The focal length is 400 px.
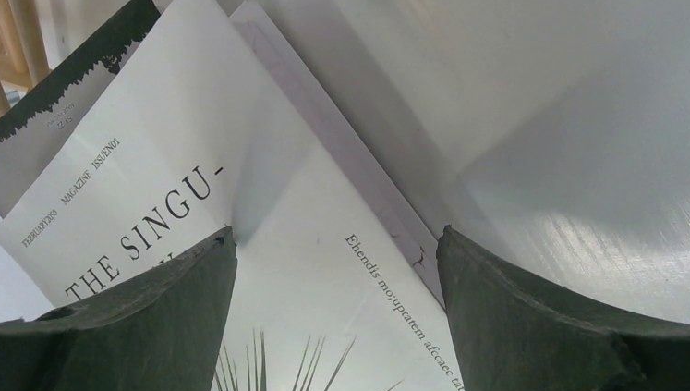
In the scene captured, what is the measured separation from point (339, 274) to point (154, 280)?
0.064 metres

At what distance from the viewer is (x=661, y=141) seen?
0.097 m

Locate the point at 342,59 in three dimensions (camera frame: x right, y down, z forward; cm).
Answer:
(-0.1, -5.2, 15.3)

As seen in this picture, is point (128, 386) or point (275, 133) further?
point (275, 133)

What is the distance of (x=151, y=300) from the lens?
81 mm

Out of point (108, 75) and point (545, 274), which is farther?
point (108, 75)

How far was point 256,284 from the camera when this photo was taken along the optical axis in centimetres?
15.1

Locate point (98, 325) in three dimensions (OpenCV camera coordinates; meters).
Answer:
(-0.040, 0.021, 0.064)

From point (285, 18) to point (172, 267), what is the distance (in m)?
0.111

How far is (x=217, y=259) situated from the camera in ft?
0.400

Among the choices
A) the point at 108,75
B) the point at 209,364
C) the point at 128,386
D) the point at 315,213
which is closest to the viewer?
the point at 128,386

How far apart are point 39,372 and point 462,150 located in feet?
0.408

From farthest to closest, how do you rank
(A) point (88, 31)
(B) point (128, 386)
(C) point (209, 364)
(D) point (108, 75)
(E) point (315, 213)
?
(A) point (88, 31) → (D) point (108, 75) → (E) point (315, 213) → (C) point (209, 364) → (B) point (128, 386)

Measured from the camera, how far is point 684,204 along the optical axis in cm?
10.1

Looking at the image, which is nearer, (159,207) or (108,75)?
(159,207)

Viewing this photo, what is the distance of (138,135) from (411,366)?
129 mm

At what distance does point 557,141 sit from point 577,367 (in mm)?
71

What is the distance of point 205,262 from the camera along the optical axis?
0.367 feet

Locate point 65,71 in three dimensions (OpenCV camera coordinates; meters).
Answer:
(-0.143, -0.063, 0.198)

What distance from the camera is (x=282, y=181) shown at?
0.137 meters

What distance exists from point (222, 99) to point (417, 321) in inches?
3.96

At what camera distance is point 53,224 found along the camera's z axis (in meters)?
0.162

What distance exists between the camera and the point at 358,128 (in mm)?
166
